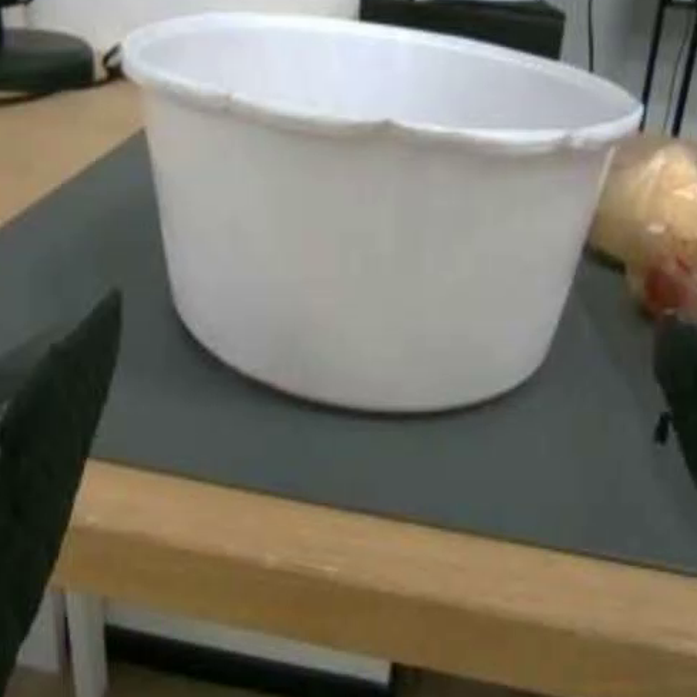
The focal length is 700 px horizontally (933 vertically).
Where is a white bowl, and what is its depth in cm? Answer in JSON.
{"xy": [377, 191], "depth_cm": 24.1}
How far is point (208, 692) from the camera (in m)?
1.152
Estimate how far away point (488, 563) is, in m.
0.229
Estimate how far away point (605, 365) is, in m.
0.333
